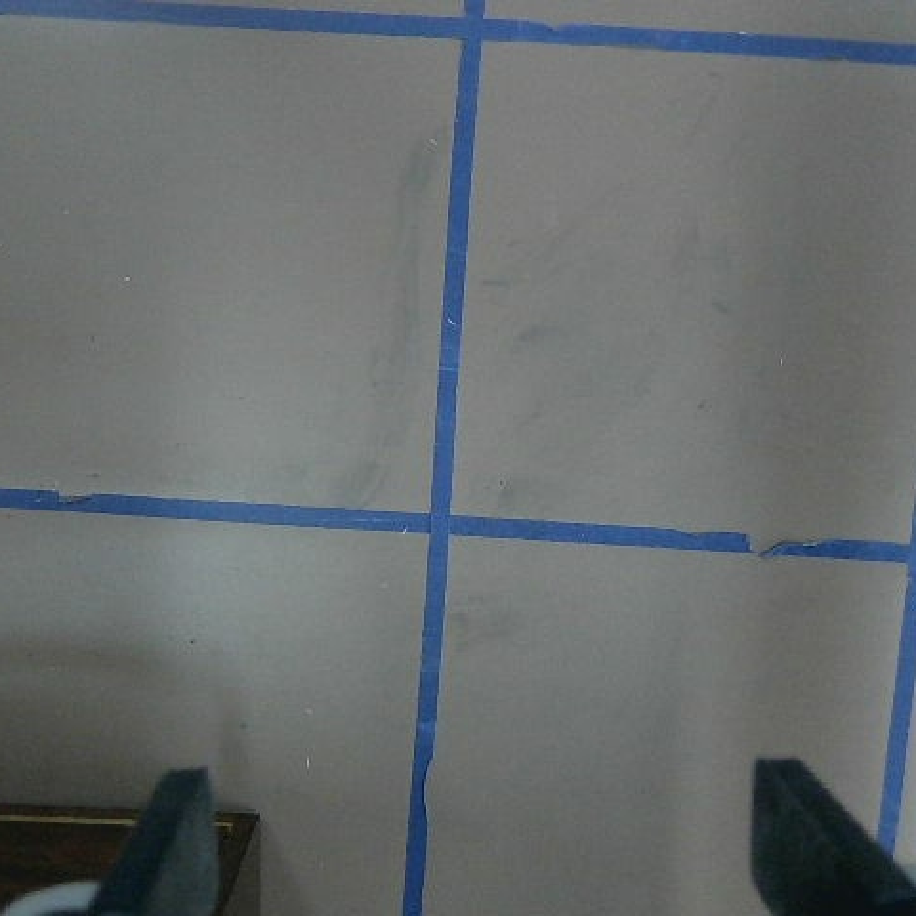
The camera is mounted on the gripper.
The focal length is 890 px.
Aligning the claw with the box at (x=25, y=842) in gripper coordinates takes 19.6cm to the left and 14.9cm down.
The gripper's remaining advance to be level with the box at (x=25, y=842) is 24.2cm.
